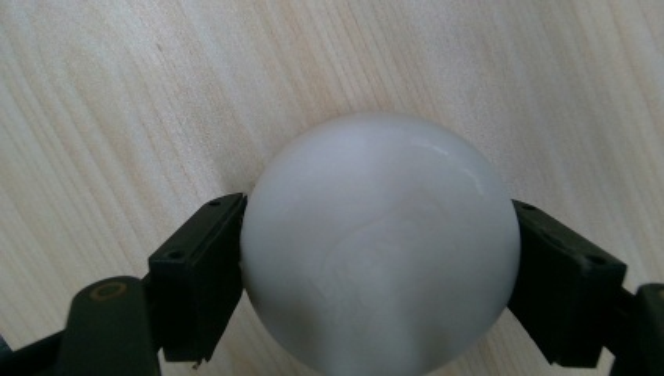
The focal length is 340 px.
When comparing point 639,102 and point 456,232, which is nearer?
point 456,232

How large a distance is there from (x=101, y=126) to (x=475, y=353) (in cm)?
14.6

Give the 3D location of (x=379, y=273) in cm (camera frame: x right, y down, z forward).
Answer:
(1.0, 1.7, 6.7)

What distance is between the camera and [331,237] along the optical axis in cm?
6.7

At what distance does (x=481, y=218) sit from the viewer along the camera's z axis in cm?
6.8

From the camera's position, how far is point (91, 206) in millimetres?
108

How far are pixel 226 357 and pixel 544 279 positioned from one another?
10.3 cm

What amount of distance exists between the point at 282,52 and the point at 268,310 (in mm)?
71

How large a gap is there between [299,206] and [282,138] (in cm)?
4.3

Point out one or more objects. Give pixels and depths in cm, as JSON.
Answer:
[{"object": "smooth white ball", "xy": [379, 248], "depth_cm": 6.7}]

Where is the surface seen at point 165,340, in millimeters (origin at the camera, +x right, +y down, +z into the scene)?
(-33, 30, 66)

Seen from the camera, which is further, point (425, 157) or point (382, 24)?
point (382, 24)

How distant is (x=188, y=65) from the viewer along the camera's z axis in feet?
0.33

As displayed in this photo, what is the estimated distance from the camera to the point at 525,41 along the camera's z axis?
0.10 m

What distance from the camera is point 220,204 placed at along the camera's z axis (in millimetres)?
83

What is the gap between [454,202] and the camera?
6.6 cm

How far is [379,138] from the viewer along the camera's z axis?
0.218ft
